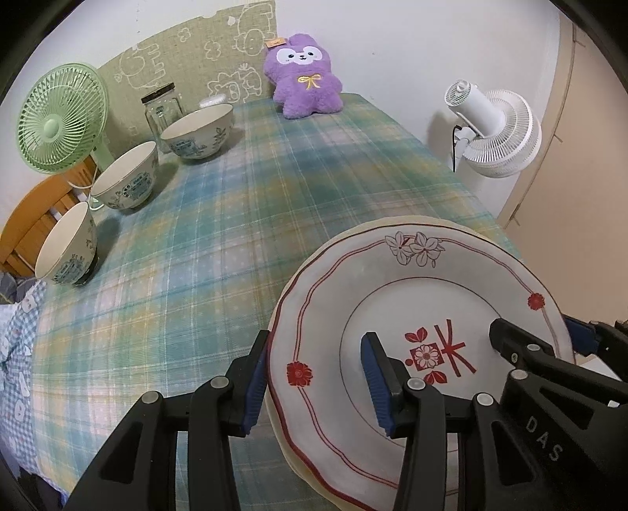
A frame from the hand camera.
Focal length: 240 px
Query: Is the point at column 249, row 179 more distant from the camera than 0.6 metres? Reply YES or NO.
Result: NO.
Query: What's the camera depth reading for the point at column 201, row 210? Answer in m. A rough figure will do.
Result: The camera is 0.26 metres from the point at column 201, row 210.
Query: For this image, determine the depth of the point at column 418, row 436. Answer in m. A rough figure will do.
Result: Roughly 0.05 metres.
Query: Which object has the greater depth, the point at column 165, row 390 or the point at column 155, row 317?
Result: I think the point at column 155, row 317.
